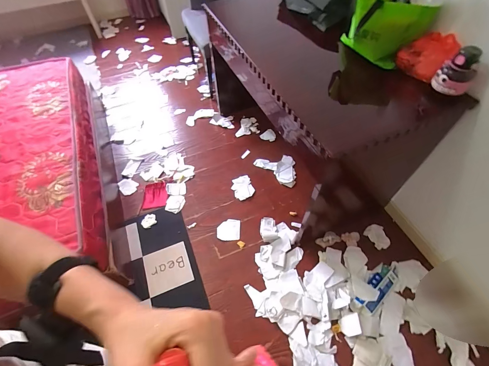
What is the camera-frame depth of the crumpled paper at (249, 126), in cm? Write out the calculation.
Opposite edges: (236, 132), (259, 132)
Physical span parallel to the image plane ~ 16.3 cm
Span in the image = 259 - 236 = 23 px
Focal length ~ 260 px
Depth = focal length * physical span / span in the image = 260 * 16.3 / 23 = 184.3 cm
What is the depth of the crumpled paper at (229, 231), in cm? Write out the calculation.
Opposite edges: (216, 230), (240, 230)
Physical span parallel to the image plane ~ 12.7 cm
Span in the image = 240 - 216 = 24 px
Depth = focal length * physical span / span in the image = 260 * 12.7 / 24 = 137.6 cm
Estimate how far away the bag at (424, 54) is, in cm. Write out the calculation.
Opposite edges: (453, 33), (413, 77)
Physical span parallel to the image plane ~ 21.1 cm
Span in the image = sqrt((453 - 413)**2 + (77 - 33)**2) = 59 px
Depth = focal length * physical span / span in the image = 260 * 21.1 / 59 = 93.0 cm
